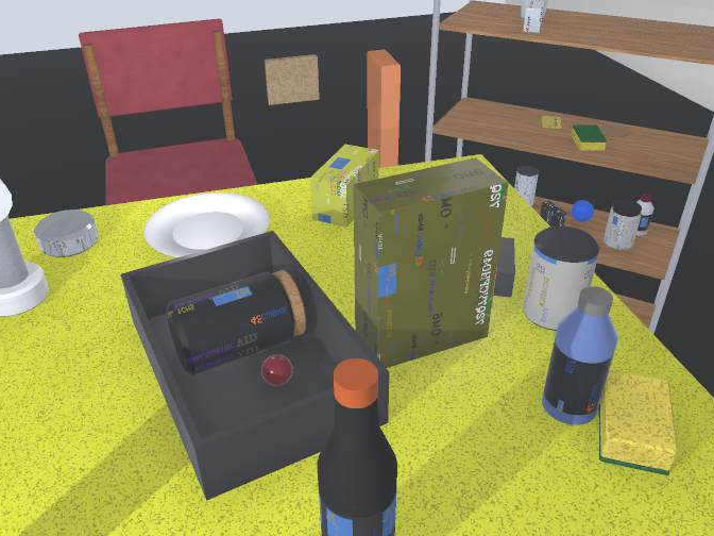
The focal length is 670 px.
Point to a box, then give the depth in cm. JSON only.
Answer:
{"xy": [339, 183], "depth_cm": 98.8}

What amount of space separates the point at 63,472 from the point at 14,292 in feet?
0.950

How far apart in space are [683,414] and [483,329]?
229 millimetres

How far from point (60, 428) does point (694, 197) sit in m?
1.566

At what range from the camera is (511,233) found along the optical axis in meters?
1.009

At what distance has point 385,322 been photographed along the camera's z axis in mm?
736

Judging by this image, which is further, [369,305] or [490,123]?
[490,123]

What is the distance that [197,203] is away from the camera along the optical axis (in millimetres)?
1069

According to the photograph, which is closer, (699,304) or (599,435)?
(599,435)

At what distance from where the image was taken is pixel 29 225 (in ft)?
3.414

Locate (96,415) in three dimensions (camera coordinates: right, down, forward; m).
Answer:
(-0.283, 0.160, 0.722)

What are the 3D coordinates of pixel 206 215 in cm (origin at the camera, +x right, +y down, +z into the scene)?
(-23.7, -8.3, 105.3)

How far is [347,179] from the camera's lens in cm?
99.8

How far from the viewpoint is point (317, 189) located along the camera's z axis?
1.010 meters

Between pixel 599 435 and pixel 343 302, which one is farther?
pixel 343 302

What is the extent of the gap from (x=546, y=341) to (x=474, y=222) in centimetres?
20.2

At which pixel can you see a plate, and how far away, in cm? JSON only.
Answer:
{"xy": [204, 222], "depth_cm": 103.5}

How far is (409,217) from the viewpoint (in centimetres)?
66.9

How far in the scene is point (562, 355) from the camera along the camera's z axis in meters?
0.670

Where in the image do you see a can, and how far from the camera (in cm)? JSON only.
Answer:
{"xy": [66, 233], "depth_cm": 95.6}
